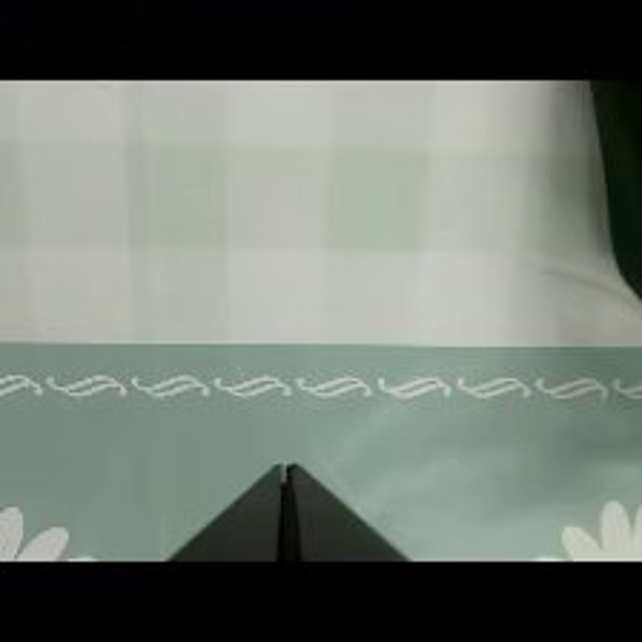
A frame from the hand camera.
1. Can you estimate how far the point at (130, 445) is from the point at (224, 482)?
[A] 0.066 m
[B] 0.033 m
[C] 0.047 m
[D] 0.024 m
C
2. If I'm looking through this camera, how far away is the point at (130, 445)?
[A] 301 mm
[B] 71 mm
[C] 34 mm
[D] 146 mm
A
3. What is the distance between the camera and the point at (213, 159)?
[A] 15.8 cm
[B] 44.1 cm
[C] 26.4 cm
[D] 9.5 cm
C
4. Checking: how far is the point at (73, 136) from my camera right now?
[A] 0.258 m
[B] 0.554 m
A
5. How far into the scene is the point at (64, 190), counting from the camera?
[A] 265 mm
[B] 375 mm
A
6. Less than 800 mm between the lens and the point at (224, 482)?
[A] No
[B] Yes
B
